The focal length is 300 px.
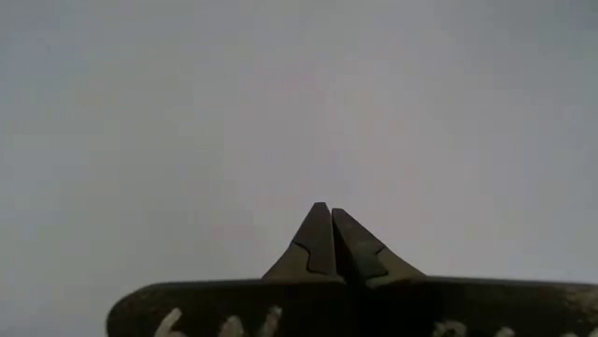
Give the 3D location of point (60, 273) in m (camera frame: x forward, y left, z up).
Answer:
(0.191, 0.155, -0.066)

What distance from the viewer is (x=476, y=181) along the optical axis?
232 millimetres

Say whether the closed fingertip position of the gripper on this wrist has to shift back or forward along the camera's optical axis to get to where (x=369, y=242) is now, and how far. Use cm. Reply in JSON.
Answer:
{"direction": "back", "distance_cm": 3.3}

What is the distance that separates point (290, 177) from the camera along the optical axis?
21.3cm

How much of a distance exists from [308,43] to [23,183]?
0.210 metres

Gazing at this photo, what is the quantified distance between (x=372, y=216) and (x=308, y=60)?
0.404 ft

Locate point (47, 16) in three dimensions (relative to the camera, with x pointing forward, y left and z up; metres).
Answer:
(0.196, 0.167, 0.100)

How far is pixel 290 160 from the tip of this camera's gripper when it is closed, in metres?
0.109

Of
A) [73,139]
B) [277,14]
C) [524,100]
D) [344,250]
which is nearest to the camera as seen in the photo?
[344,250]

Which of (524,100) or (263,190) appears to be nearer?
(263,190)

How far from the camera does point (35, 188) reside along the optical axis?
190 millimetres

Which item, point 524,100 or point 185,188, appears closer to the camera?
point 185,188

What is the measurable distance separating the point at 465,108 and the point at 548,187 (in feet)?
0.312

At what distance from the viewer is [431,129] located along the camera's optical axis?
229 millimetres

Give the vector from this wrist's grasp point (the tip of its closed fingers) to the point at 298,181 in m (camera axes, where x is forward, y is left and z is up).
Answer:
(0.105, 0.013, 0.011)

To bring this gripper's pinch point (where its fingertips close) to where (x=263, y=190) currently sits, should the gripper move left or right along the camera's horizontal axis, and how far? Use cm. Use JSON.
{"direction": "left", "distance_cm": 3.7}

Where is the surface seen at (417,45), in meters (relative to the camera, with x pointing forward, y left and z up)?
(0.231, -0.088, 0.095)

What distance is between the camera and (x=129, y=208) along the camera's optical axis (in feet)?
0.649

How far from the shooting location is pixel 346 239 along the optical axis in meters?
0.079

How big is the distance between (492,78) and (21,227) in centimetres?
35.0

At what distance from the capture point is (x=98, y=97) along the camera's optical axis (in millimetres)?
198

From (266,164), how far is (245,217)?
0.040m

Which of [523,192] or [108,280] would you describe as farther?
[523,192]

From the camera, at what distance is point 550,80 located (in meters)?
0.247

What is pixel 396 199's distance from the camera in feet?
0.734

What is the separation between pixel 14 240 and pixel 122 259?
0.065 m

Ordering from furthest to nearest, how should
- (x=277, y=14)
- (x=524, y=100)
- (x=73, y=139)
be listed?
(x=524, y=100), (x=277, y=14), (x=73, y=139)
